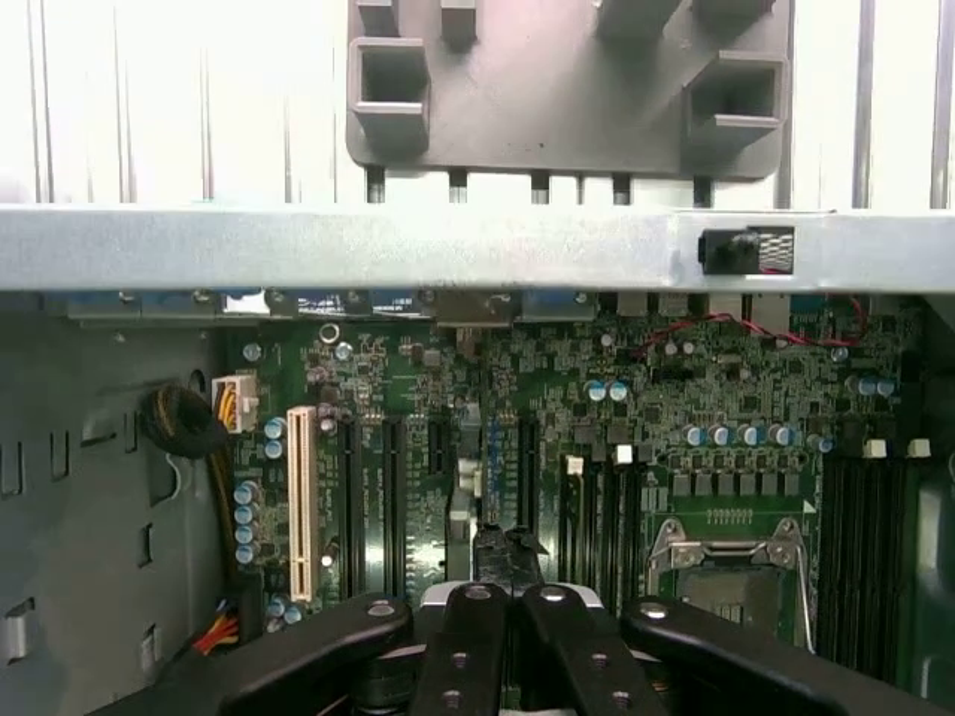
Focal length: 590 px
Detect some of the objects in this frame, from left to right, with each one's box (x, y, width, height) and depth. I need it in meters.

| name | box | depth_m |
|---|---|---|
| black cable bundle | [140, 385, 88, 74] | 0.207 |
| green motherboard | [228, 301, 693, 343] | 0.255 |
| gray plastic tray | [346, 0, 445, 179] | 0.281 |

